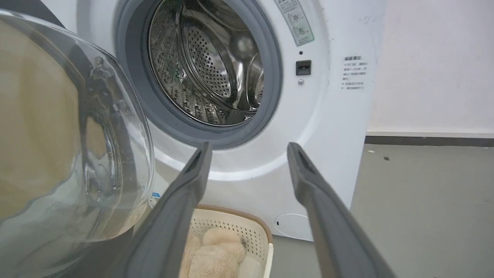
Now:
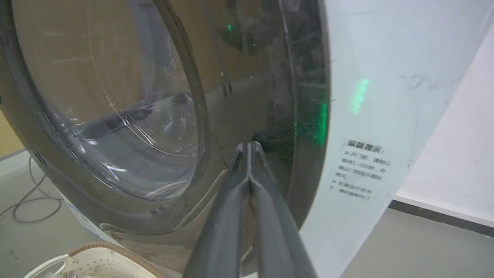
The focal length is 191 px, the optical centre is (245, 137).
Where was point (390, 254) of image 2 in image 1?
[422, 178]
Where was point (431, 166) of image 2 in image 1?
[442, 97]
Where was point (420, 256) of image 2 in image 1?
[450, 176]
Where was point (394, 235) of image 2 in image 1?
[423, 165]
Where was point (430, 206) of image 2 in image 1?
[451, 134]
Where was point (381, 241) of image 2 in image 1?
[412, 171]
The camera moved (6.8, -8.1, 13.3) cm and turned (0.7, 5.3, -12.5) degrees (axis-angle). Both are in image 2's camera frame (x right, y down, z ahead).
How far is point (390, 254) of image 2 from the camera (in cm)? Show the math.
Same point in image 1: (422, 178)
Lens distortion: too large to triangulate
Depth by eye ≈ 56.6 cm
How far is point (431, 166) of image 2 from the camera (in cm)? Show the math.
Same point in image 1: (442, 97)
Lens distortion: too large to triangulate
Depth by eye ≈ 59.3 cm
